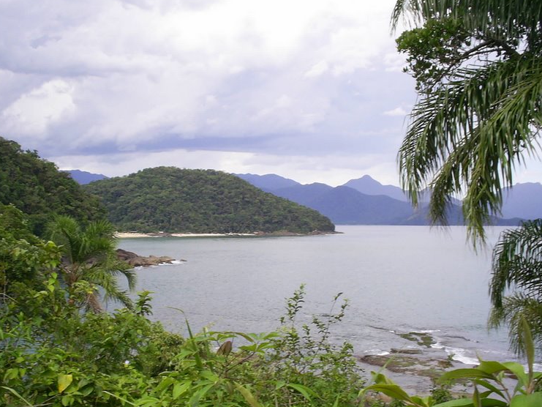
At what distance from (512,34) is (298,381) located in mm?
4542

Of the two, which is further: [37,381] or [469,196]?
[469,196]

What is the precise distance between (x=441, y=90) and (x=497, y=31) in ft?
2.69

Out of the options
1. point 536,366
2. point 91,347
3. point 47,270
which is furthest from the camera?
point 536,366

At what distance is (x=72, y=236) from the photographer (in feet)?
46.9

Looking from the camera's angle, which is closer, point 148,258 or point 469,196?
point 469,196

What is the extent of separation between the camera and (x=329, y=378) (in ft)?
18.4

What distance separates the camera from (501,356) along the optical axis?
16559mm

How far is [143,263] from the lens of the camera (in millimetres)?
45207

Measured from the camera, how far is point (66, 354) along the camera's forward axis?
6.57 feet

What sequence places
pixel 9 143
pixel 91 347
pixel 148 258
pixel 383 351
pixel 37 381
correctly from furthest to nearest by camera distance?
pixel 148 258 → pixel 9 143 → pixel 383 351 → pixel 91 347 → pixel 37 381

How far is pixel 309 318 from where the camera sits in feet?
64.1

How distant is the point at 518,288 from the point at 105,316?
7.28 metres

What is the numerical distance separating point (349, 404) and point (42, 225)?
82.1ft

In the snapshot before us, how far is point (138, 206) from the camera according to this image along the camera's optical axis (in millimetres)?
78222

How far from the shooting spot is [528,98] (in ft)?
17.2

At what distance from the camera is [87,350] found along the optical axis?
2.64 m

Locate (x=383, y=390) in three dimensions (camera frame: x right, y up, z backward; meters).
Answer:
(0.11, -0.18, -0.55)

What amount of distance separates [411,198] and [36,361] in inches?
198

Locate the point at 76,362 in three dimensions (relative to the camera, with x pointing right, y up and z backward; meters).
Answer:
(-0.75, -0.61, -2.11)

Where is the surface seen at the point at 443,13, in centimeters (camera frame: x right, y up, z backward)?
(179, 197, -612)

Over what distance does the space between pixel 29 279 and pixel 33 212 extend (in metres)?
23.5

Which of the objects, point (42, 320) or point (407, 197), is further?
point (407, 197)
